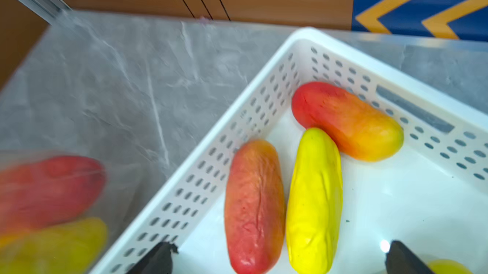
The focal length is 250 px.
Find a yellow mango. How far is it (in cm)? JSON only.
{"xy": [315, 205], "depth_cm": 20.9}
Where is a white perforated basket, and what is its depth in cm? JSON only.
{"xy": [481, 197], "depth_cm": 22.8}
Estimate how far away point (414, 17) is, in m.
0.316
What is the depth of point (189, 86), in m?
0.359
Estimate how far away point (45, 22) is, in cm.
53.0
